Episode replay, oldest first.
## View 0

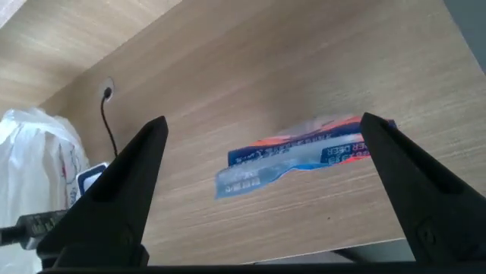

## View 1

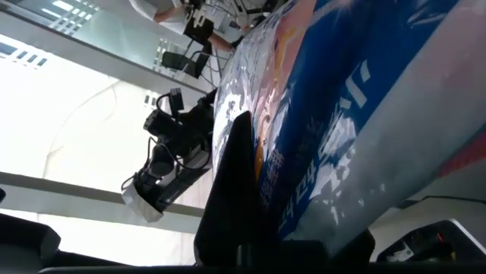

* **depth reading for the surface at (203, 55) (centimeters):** 302
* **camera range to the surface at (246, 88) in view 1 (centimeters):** 10
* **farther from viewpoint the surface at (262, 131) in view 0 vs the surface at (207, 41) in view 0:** surface at (207, 41) in view 0
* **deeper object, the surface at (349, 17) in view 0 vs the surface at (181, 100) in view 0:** surface at (181, 100) in view 0
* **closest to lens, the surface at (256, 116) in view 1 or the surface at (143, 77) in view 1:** surface at (256, 116) in view 1
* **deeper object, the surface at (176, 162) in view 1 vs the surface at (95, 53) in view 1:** surface at (95, 53) in view 1
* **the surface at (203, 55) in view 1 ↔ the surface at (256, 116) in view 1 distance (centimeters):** 312
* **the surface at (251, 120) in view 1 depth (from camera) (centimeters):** 9
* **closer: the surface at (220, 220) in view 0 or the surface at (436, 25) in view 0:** surface at (436, 25) in view 0
